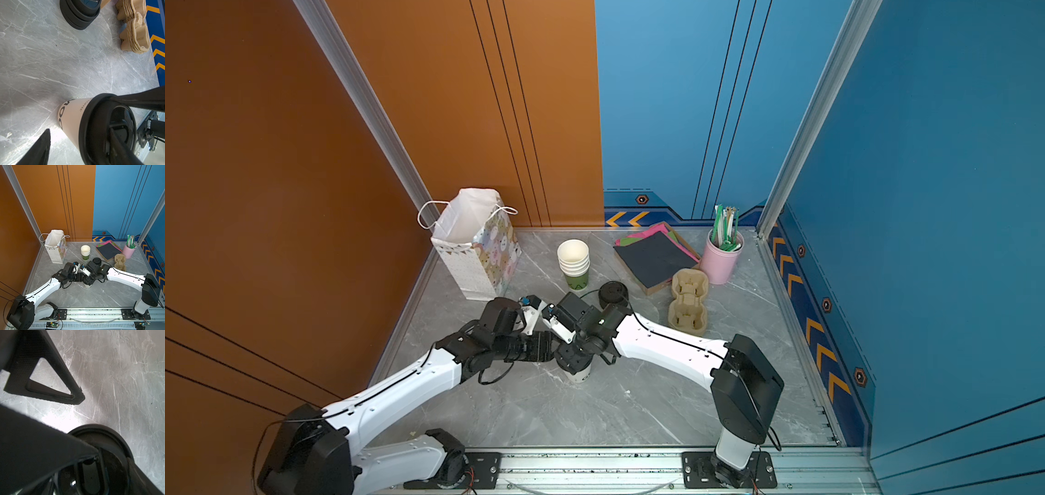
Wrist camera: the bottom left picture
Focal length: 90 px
How should I move, left or right, to get my gripper in line with the takeout coffee at pixel (105,438)?
Answer:
The takeout coffee at pixel (105,438)? right.
How deep is the takeout coffee at pixel (105,438) relative to the fingertips, in the gripper's pointing direction in meters?
Answer:
The takeout coffee at pixel (105,438): 0.005 metres.
How far is the takeout coffee at pixel (105,438) from the tool's pointing line, up or down, in the wrist camera image in meters?
Answer:
Should be 0.025 metres up.
